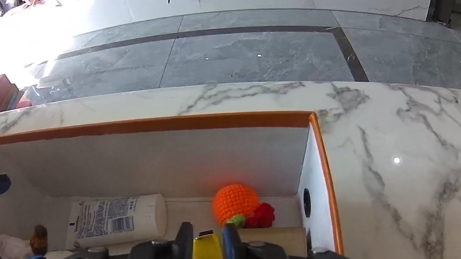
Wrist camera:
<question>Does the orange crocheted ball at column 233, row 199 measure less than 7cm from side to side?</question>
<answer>Yes</answer>
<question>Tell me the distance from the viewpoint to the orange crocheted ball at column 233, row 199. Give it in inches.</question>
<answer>Somewhere near 9.4in.</answer>
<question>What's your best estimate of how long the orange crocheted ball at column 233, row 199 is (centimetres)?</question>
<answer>4.0cm, roughly.</answer>
